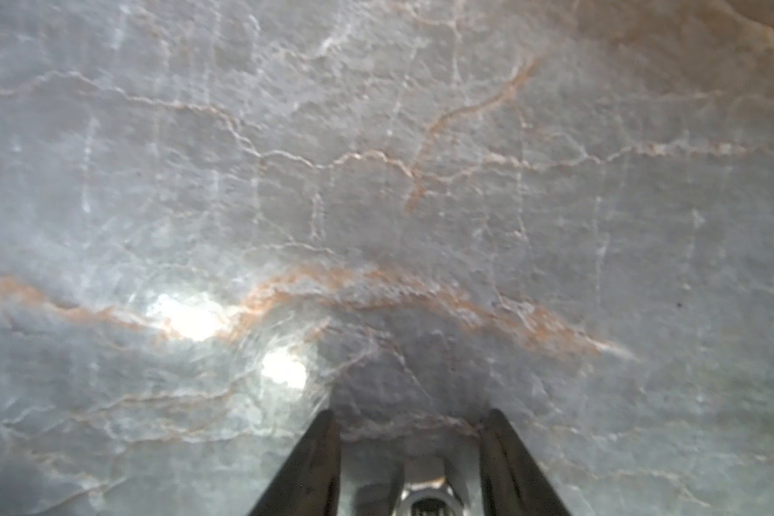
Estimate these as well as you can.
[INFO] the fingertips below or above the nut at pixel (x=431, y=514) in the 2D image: above
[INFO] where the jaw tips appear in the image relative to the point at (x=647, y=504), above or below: above
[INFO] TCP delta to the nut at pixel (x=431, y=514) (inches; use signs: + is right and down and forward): 0.2, 0.6, -0.4
